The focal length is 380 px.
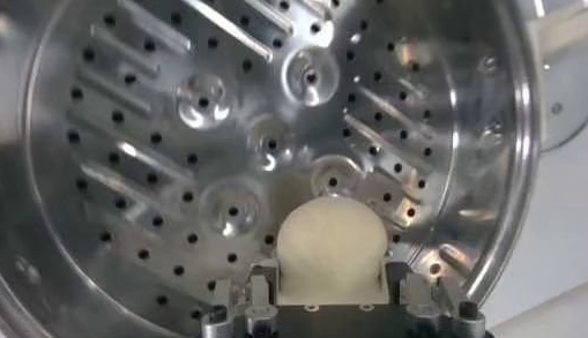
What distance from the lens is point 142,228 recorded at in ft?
0.77

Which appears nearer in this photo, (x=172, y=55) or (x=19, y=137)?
(x=19, y=137)

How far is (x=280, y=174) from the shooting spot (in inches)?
9.90

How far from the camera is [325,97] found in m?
0.26

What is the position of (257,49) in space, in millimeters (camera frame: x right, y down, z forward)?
(-23, -75, 242)

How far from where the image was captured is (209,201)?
0.795 feet

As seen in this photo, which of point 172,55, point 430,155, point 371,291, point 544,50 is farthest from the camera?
point 544,50

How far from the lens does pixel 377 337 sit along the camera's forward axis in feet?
0.45

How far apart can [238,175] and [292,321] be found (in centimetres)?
11.6

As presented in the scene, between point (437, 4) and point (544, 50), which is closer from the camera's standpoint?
point (437, 4)

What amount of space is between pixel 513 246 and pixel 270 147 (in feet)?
0.54

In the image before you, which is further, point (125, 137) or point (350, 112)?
point (350, 112)

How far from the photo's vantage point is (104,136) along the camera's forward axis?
0.23m

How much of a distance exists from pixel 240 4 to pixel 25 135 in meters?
0.14

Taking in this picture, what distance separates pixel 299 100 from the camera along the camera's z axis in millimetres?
252

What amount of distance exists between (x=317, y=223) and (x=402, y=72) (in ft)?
0.43

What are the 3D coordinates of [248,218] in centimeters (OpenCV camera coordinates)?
(-2.9, 3.2, 24.8)

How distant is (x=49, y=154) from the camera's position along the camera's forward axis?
0.21 metres

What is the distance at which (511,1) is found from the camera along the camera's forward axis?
8.04 inches

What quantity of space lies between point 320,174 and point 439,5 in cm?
13.4

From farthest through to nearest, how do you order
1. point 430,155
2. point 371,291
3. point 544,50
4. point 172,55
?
1. point 544,50
2. point 430,155
3. point 172,55
4. point 371,291

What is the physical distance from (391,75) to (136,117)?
0.17 meters

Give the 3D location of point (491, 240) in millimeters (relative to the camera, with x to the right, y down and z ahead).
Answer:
(125, 45, 233)
